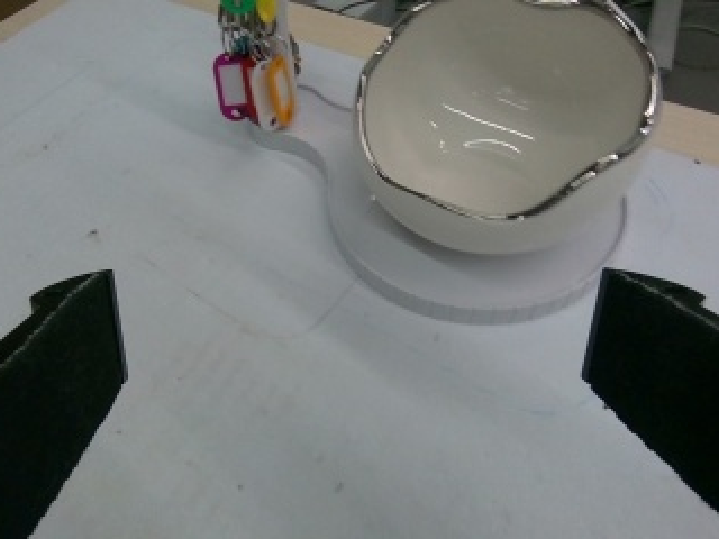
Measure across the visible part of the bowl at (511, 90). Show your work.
True size: about 12.0 cm
Edges: (356, 126), (652, 126)
Size in the image = 652 - 356 = 296 px
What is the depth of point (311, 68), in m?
0.40
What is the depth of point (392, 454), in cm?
22.0
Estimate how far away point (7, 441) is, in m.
0.06
